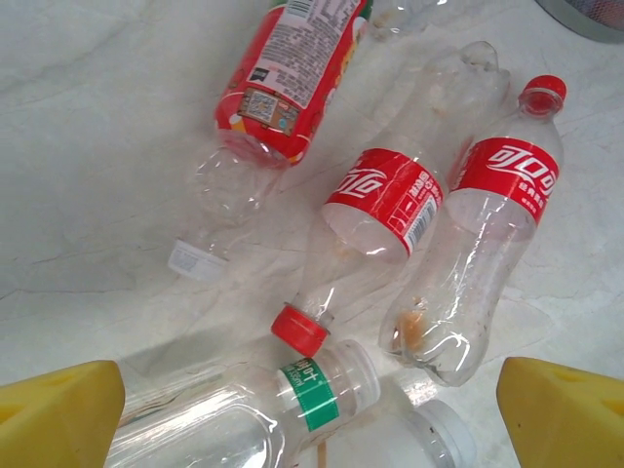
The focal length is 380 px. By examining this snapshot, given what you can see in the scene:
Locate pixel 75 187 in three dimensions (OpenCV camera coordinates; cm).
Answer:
(-14.1, -2.9, 23.1)

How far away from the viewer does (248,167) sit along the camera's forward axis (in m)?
0.228

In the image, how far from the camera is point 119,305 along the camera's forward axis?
8.94 inches

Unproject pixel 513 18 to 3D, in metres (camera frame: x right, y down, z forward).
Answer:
(0.190, -0.200, 0.348)

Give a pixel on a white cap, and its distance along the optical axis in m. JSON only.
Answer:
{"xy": [198, 261], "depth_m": 0.210}

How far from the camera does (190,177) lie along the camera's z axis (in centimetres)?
25.0

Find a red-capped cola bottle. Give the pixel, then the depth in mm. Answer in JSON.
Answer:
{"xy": [492, 224], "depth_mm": 241}

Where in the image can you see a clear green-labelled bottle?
(312, 390)

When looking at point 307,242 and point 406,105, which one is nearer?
point 307,242

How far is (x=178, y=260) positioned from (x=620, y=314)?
1.182 ft

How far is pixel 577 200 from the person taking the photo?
0.332 metres

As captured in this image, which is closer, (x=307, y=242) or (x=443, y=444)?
(x=443, y=444)

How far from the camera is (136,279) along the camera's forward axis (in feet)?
0.760

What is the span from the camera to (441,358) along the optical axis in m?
0.218

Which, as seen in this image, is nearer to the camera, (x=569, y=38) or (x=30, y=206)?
(x=30, y=206)

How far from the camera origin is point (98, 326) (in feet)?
0.730

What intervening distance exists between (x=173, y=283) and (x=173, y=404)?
7.4cm

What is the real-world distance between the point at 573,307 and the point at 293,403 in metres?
0.254

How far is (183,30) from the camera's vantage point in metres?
0.265

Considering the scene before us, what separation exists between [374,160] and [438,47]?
0.162m
